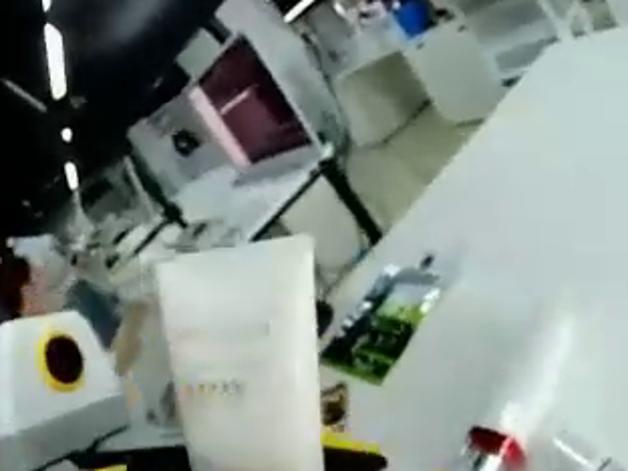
(1) Which of these is closer to the viewer: the surface at <240, 445> or the surface at <389, 258>? Tell me briefly.
Solution: The surface at <240, 445>, I think.
(2) Which of these is closer to the viewer: the surface at <419, 17> or the surface at <496, 119>? Tell me briefly.
Solution: The surface at <496, 119>, I think.
(3) Which of these is closer to the viewer: the surface at <463, 160> or the surface at <476, 373>? Tell me briefly.
Solution: The surface at <476, 373>, I think.
